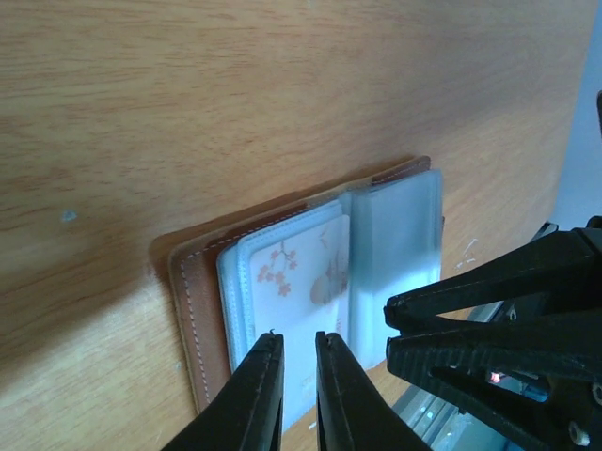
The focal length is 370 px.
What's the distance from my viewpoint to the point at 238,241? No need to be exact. Around 12 cm.
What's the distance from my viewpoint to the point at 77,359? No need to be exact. Around 10 cm.
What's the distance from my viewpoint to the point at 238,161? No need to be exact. Around 12 cm.
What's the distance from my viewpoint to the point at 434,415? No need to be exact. Around 34 cm.
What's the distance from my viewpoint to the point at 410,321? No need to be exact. Around 15 cm.
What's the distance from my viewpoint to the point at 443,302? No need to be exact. Around 15 cm.
